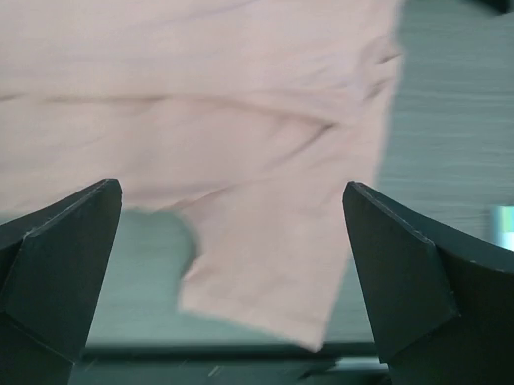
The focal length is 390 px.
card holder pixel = Not in the image.
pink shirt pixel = (167, 107)
